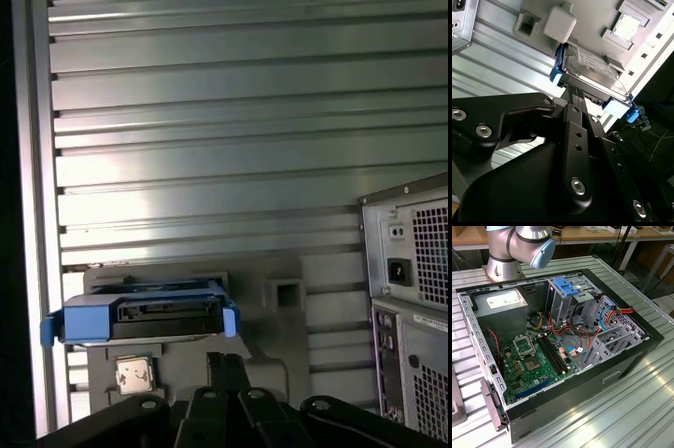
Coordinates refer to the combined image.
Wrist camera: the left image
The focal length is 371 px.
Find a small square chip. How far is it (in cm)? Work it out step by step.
Pixel: (135, 374)
Endpoints: (116, 378), (154, 373)
Apparent size = sqrt((154 - 116)^2 + (378 - 373)^2) = 38 px
Real size: about 3.6 cm
Distance from the camera = focal length * real size / apparent size = 371 * 3.6 / 38 = 35.1 cm
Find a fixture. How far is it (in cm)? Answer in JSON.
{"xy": [280, 281], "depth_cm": 33.4}
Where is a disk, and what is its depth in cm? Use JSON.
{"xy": [150, 318], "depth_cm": 21.8}
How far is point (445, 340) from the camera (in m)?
0.26
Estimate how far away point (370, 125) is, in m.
0.39
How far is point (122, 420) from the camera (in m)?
0.10
